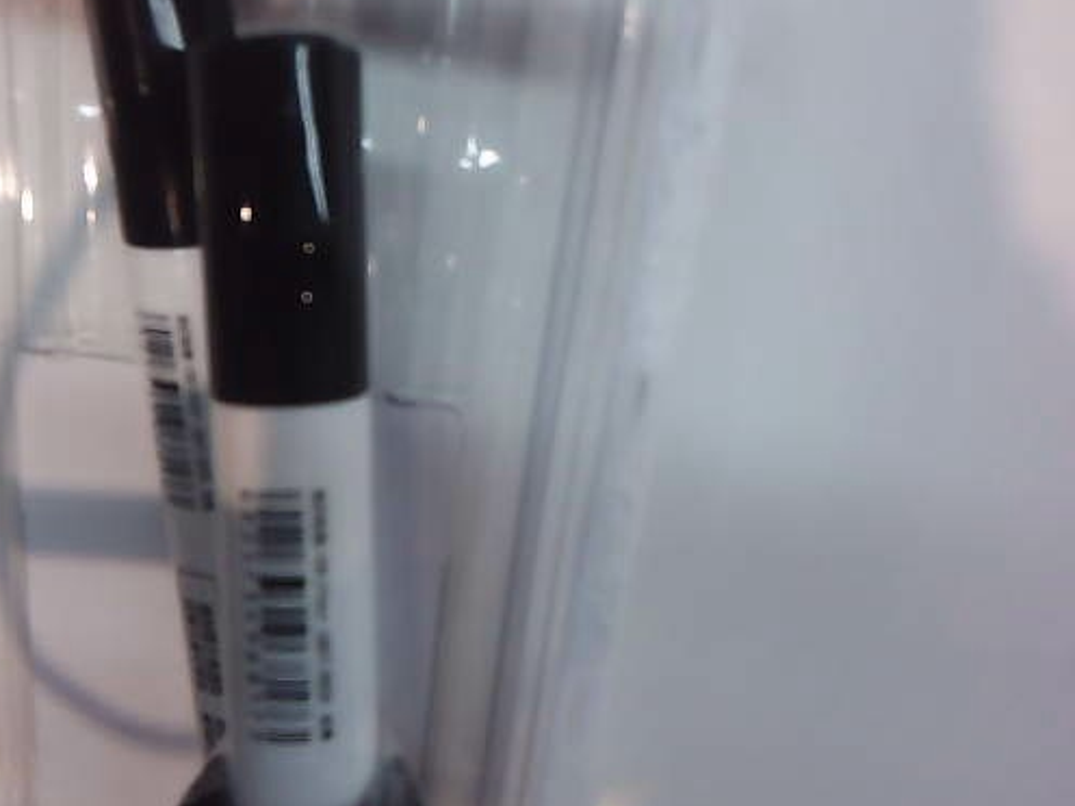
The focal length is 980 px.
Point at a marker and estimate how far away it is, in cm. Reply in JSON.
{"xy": [278, 98], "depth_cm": 8.0}
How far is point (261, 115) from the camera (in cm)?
8.0
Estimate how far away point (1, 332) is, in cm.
12.9
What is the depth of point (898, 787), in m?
0.132
